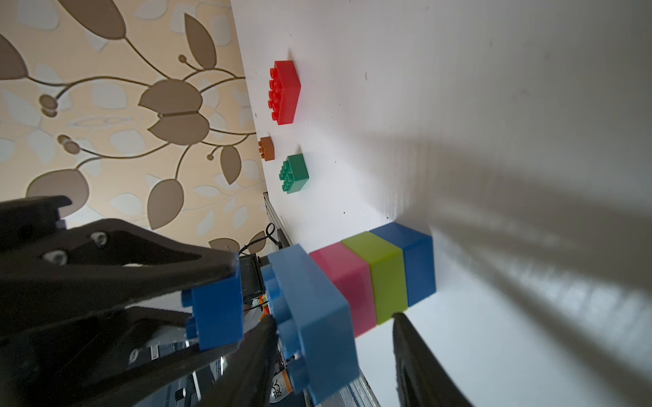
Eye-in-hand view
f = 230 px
Operator: From the camera, how far is pixel column 506, row 19? Answer in cm. Tell me briefly.
Robot: I'd say 6.3 cm.
Operator: How far into the scene is pixel column 391, row 41, counting from the camera? Answer in cm. Tell me briefly.
Robot: That's 10.0 cm.
Operator: the depth at pixel column 224, row 120? Answer in cm. Tell me briefly.
Robot: It's 70.5 cm away.
Operator: At what distance from the camera does pixel column 337, row 351 appear? Answer in cm. Tell me briefly.
Robot: That's 7.7 cm.
Operator: Is pixel column 151, row 256 farther from the camera than pixel column 518, row 331? Write 1 for yes and 0 for no.
Robot: 1
Operator: Estimate how far pixel column 337, row 351 lies from pixel column 391, row 41 in the physical scene. Answer in cm. Tell me briefly.
Robot: Best guess: 11.8 cm.
Operator: From this vantage point, how far off is pixel column 137, row 228? Answer in cm. Tell me briefly.
Robot: 14.2 cm.
Operator: What is the distance between pixel column 224, row 120 and pixel column 137, row 228, measured point to point? Answer in cm. Tell me briefly.
Robot: 64.8 cm
